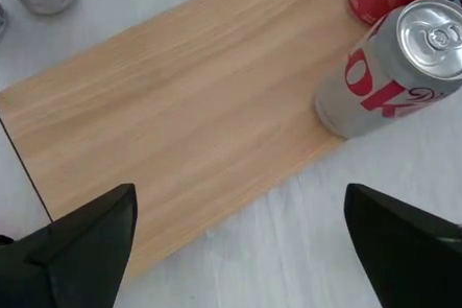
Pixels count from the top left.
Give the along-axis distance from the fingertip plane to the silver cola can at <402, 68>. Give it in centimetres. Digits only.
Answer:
11.0
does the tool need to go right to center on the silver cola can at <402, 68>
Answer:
yep
